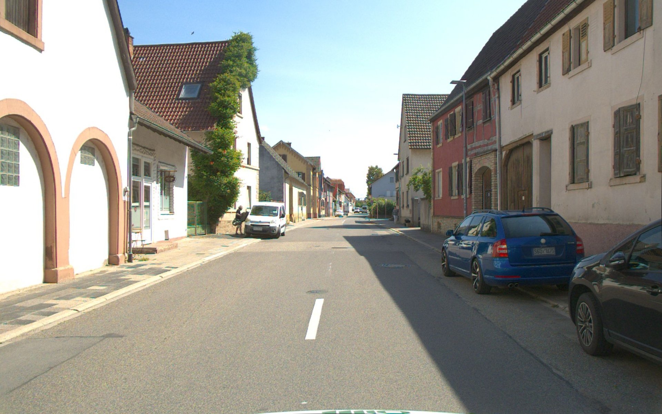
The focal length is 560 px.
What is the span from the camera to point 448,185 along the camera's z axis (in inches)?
1123

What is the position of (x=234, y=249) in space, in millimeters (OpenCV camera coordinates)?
(-3725, 1616, 20336)

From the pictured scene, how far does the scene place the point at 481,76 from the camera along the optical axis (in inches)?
832

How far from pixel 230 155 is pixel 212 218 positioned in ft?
10.9

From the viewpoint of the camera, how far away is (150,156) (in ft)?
66.5

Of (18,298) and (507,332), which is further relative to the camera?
(18,298)

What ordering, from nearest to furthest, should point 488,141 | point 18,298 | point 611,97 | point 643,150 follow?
point 18,298 < point 643,150 < point 611,97 < point 488,141

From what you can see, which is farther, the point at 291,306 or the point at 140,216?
the point at 140,216

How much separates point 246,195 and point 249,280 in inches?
941

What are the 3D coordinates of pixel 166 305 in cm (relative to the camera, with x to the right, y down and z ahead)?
(-272, 155, 890)

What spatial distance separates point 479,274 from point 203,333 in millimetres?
5496

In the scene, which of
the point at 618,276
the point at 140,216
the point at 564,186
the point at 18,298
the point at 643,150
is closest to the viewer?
the point at 618,276

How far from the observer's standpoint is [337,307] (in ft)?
27.5

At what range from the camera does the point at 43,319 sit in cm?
778

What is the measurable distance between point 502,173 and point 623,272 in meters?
15.1

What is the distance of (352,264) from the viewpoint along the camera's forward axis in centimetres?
1454

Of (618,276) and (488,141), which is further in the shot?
(488,141)

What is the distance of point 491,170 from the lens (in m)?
22.0

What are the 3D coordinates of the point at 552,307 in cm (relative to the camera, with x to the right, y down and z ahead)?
(326, 150, 840)

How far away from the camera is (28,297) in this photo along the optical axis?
9.37 m

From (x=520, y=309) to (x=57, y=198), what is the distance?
29.5ft

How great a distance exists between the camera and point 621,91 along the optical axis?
12.0 meters

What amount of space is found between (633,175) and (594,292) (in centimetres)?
666
